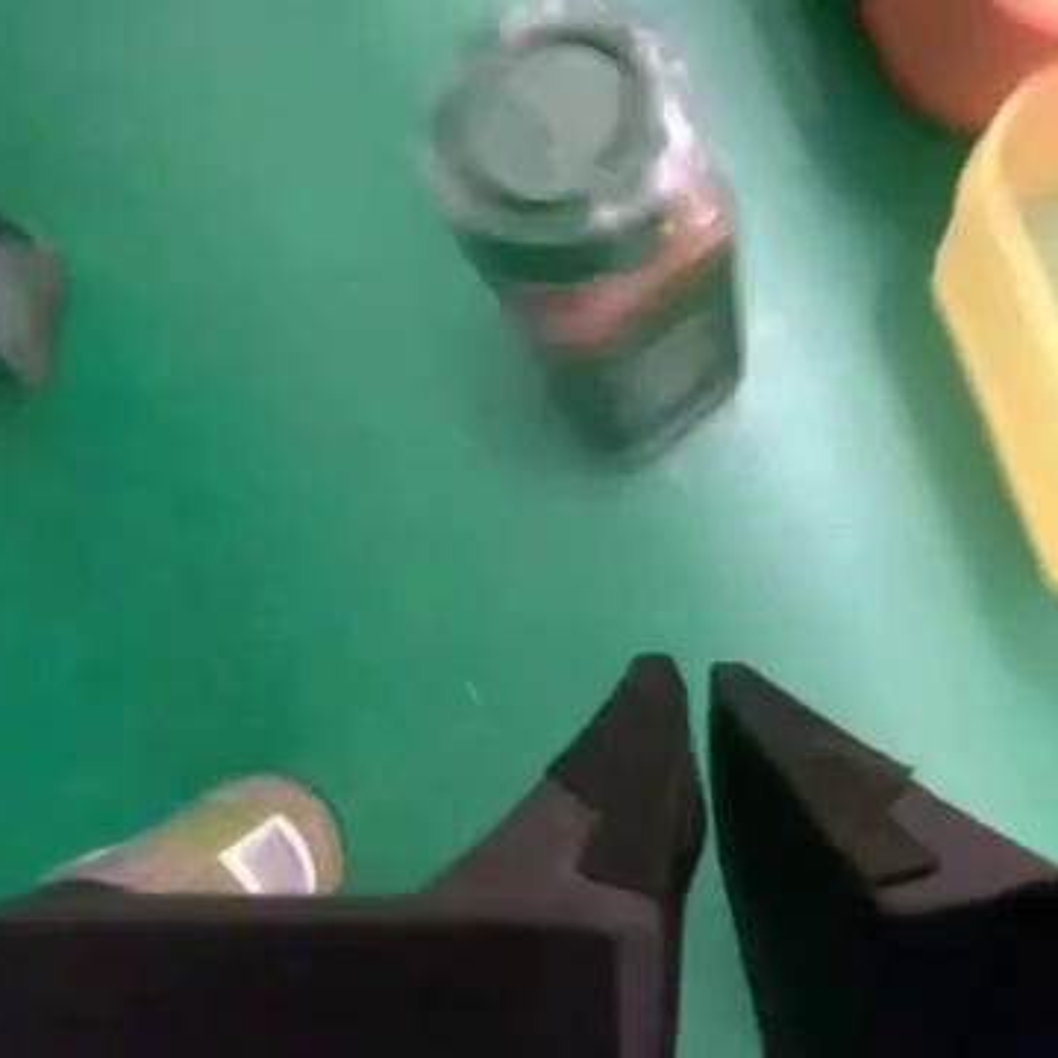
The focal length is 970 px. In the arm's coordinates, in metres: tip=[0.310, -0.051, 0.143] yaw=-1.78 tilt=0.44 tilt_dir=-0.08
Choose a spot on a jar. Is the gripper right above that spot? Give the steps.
Jar: pixel (592, 180)
Going straight down, the gripper lands at: (678, 646)
Error right in the picture ≈ -0.015 m
Error up in the picture ≈ 0.074 m
Picture right, in the arm's axes = (cos(yaw), sin(yaw)) = (cos(-1.78), sin(-1.78)) = (-0.208, -0.978)
Picture up, in the arm's axes = (-sin(yaw), cos(yaw)) = (0.978, -0.208)
Move = error right · picture right + error up · picture up = -0.015 · (-0.208, -0.978) + 0.074 · (0.978, -0.208) = (0.075, -0.001) m
Target = tip + move = (0.310, -0.051) + (0.075, -0.001) = (0.385, -0.052) m
Distance to move = √(0.075² + (-0.001)²) = 0.075 m
Lined up (within 0.02 m)? 0.075 ≥ 0.02, so no
